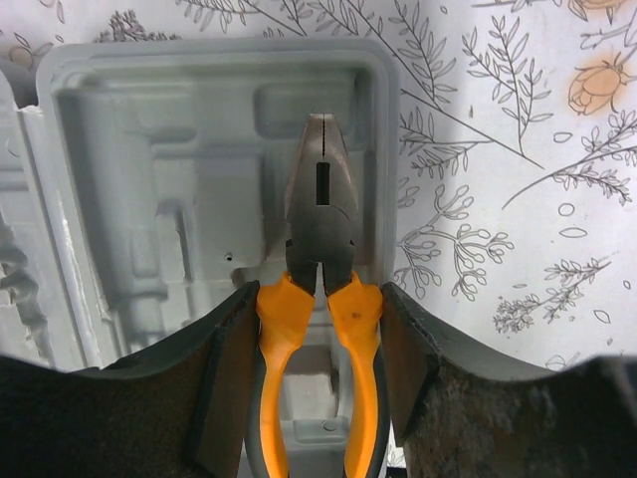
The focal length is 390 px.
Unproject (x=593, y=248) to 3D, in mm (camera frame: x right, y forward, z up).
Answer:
(118, 167, -2)

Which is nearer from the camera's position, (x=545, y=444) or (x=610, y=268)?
(x=545, y=444)

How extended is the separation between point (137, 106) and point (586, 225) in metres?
0.18

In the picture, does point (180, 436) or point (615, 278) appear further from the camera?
point (615, 278)

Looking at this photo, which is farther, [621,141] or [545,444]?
[621,141]

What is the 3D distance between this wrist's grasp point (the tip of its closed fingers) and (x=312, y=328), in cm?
2.9

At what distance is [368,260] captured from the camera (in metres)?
0.16

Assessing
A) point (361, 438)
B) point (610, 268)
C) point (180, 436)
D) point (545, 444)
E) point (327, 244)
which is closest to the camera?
point (545, 444)

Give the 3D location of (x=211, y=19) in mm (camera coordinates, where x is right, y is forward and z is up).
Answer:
(-41, 145, 84)

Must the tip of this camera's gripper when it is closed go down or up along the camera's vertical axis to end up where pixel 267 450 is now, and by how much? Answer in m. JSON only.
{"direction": "down", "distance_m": 0.052}

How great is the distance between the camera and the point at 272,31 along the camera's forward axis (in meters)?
0.14

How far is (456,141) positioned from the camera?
155 mm

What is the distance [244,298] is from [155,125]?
2.81 inches

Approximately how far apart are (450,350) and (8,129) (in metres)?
0.17

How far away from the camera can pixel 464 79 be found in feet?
0.48

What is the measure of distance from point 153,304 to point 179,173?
5.7 centimetres

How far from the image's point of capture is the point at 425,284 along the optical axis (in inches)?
6.94

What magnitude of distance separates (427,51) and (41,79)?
0.453 ft

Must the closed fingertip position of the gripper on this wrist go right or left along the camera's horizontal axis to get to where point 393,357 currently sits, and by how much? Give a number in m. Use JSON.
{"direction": "right", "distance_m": 0.022}

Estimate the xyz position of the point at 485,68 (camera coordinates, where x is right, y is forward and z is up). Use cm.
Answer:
(6.2, 14.6, 6.6)

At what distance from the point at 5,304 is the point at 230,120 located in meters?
0.13

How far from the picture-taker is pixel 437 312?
0.18 metres

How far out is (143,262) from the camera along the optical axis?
15.8 centimetres

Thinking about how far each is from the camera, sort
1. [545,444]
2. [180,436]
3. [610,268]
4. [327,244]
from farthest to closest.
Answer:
[610,268], [327,244], [180,436], [545,444]

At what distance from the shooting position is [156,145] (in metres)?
0.14

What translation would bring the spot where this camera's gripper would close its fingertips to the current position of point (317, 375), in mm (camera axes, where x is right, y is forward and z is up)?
(-2, 21, -39)

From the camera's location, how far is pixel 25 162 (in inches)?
5.71
